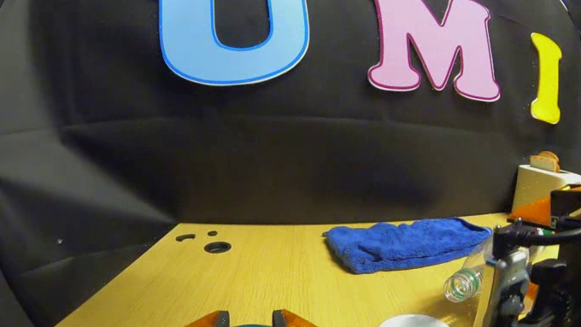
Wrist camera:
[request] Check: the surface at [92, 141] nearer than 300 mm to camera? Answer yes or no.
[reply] No
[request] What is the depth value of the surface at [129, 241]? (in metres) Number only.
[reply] 0.555
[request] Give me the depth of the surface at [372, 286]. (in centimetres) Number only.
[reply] 35.6
